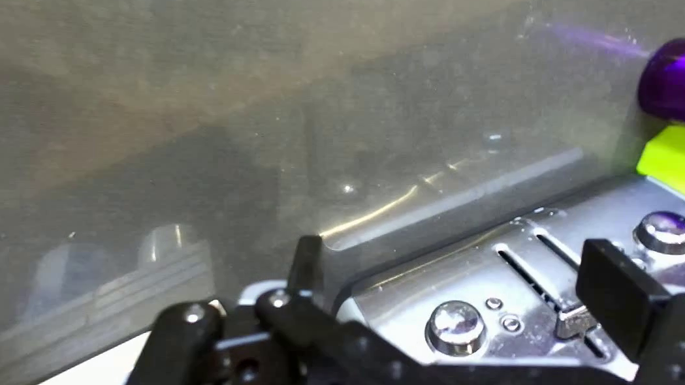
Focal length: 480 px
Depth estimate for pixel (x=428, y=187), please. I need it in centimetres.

37.2

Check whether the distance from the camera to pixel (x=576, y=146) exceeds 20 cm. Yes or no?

Yes.

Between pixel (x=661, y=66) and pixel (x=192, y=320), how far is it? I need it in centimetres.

41.6

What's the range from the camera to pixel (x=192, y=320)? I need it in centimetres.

10.5

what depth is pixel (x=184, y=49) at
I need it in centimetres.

27.9

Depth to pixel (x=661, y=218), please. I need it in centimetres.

33.6

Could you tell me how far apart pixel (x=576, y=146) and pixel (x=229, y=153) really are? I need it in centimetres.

28.9

